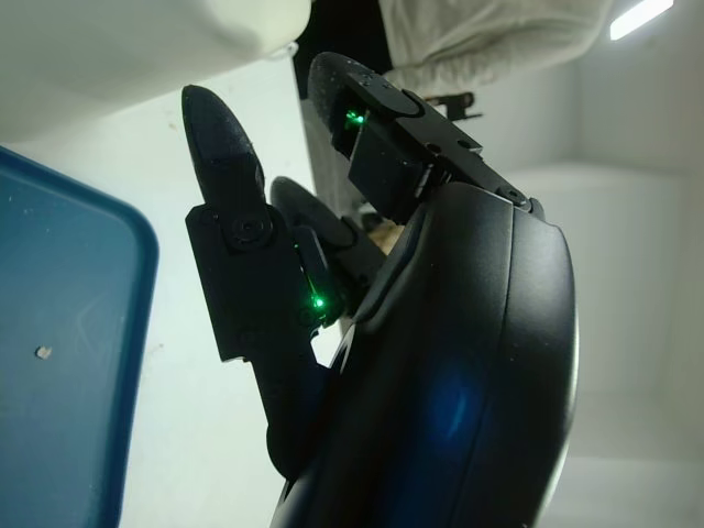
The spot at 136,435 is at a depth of 25 centimeters.
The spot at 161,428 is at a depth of 27 centimeters.
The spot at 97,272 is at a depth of 23 centimeters.
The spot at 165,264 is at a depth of 28 centimeters.
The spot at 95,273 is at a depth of 22 centimeters.
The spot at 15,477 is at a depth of 17 centimeters.
